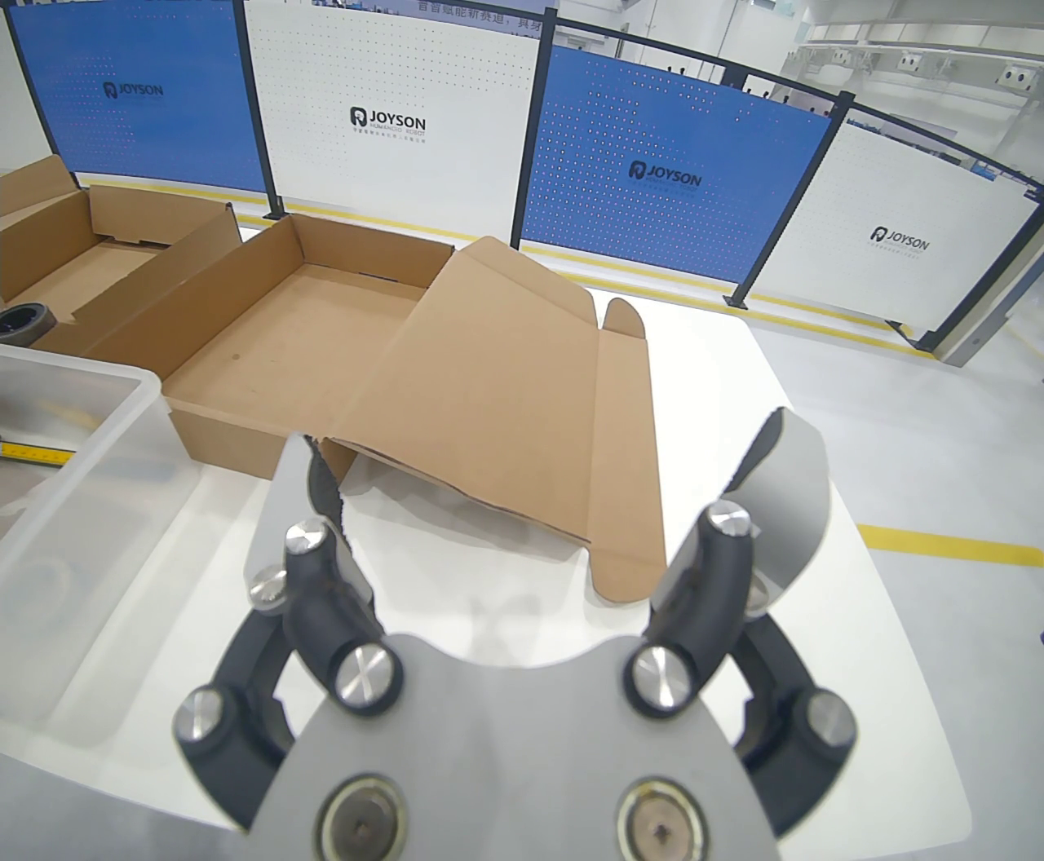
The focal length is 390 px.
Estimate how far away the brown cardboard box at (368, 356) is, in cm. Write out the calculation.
True size ≈ 48.1 cm
Opposite edges: (171, 289), (656, 455)
Size in the image = √((656 − 171)² + (455 − 289)²) = 513 px
Distance = focal length × true size ÷ size in the image = 390 × 48.1 ÷ 513 = 36.6 cm
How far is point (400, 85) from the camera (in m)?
1.884
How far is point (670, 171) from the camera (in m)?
2.049
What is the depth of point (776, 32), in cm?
217.0
